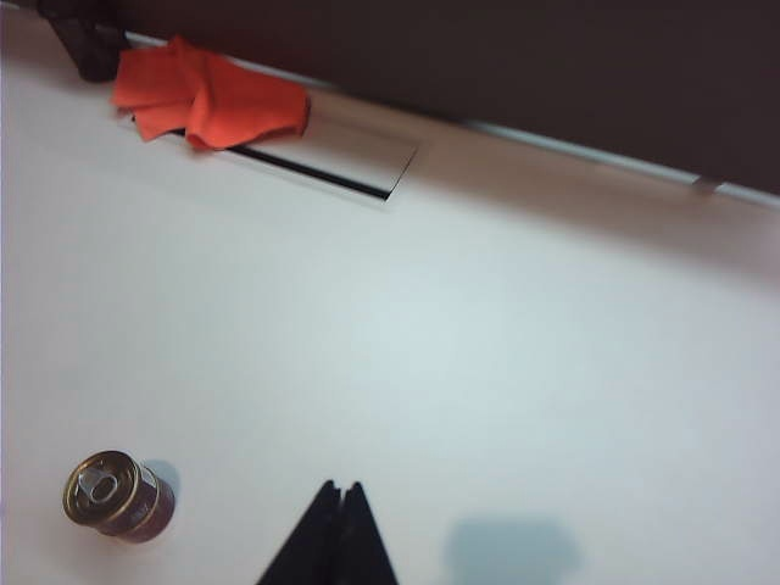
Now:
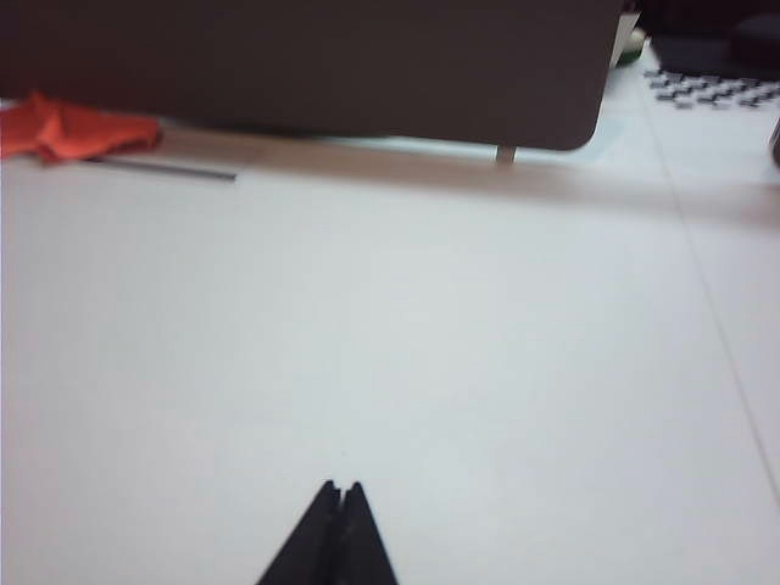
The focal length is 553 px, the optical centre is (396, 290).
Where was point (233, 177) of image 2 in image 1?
[388, 195]
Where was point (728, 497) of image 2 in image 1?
out of view
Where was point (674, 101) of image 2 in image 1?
out of view
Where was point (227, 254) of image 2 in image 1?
[384, 325]
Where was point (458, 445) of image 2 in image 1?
out of view
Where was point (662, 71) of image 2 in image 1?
out of view
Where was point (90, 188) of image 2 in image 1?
[245, 198]
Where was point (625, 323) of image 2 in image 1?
out of view
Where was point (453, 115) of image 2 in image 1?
[652, 137]
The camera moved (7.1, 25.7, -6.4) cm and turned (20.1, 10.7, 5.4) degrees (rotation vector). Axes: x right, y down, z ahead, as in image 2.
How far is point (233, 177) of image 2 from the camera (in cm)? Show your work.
Same point in image 1: (388, 195)
Lens distortion: small
Corrected for the turn = (388, 195) rotated by (-20.1, -10.7, -5.4) degrees = (282, 398)
Shift in y = 398 - 177 = 221 px
Pixels from centre = 398 - 290 = 108 px
Depth = (focal length · move down - pixels from centre · move ahead) / shift = (553 · 25.7 - 108 · (-6.4)) / 221 = (14212.1 - (-691.2)) / 221 = 14903.3 / 221 = 67.4 cm
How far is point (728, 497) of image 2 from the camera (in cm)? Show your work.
Same point in image 1: out of view, so can't triangulate
Depth by eye ≈ 33.7 cm
